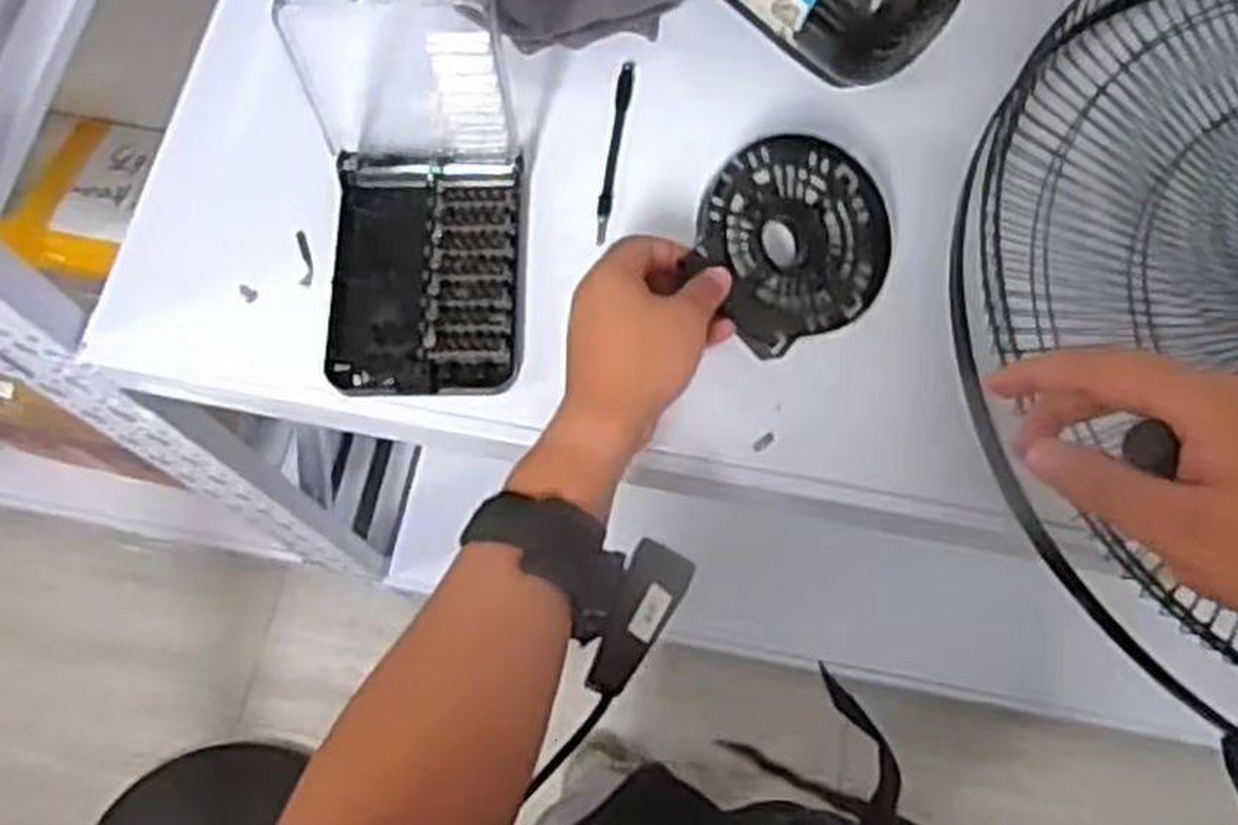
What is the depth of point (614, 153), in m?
0.670
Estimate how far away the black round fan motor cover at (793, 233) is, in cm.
60.9
